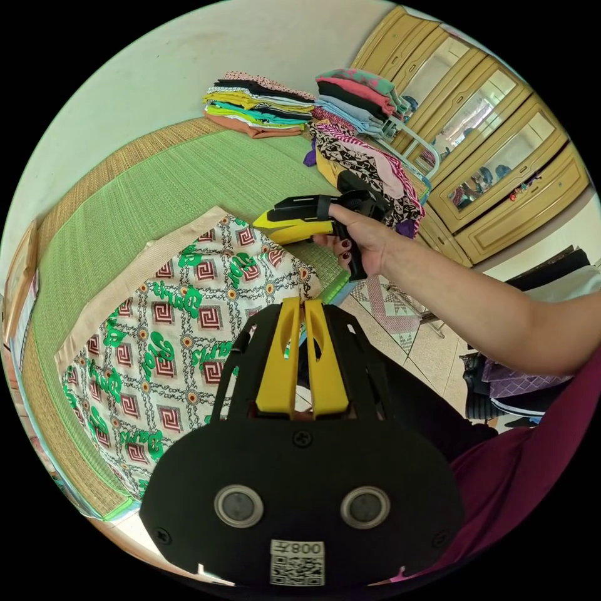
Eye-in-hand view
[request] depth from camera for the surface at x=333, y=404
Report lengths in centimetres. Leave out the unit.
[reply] 6.3
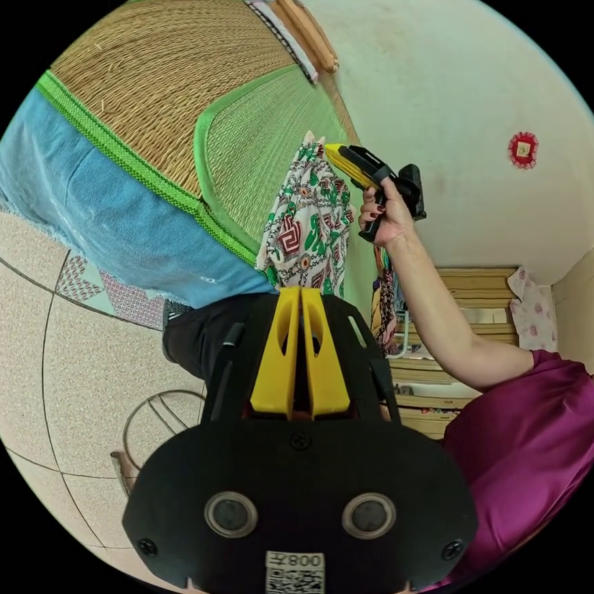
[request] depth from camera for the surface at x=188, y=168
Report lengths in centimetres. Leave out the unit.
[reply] 15.8
